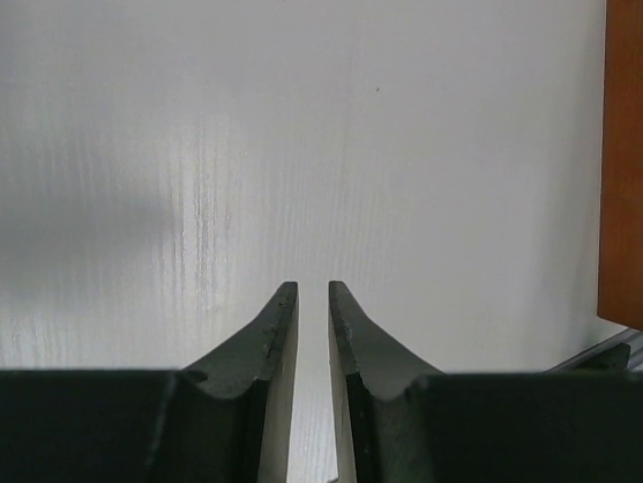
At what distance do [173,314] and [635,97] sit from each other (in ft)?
1.346

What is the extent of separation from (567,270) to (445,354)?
180 mm

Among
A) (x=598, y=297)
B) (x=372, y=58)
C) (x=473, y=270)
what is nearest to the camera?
(x=372, y=58)

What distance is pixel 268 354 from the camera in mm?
86

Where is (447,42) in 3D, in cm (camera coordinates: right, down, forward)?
(7.3, -11.7, 26.2)

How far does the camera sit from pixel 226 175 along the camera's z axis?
0.195 m

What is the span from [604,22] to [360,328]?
0.405m

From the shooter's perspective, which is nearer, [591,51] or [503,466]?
[503,466]

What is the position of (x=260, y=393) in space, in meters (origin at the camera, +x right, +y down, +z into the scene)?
(-0.009, 0.021, 0.063)

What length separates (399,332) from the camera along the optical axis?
0.957 feet

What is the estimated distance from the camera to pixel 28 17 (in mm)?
141

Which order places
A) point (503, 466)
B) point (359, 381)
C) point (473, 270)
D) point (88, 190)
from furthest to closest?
point (473, 270)
point (88, 190)
point (359, 381)
point (503, 466)

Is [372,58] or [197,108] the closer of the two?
[197,108]

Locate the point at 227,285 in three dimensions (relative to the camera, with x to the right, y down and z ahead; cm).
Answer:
(-4.3, 2.0, 20.7)

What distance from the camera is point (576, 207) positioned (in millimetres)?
410

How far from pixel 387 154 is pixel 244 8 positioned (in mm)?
107

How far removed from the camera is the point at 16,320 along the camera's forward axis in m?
0.158

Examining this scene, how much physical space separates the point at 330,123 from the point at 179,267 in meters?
0.101

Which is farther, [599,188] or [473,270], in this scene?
[599,188]

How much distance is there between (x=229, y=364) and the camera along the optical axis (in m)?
0.080

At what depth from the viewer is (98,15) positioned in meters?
0.152

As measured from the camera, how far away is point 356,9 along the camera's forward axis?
0.712ft

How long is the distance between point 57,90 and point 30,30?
0.063ft
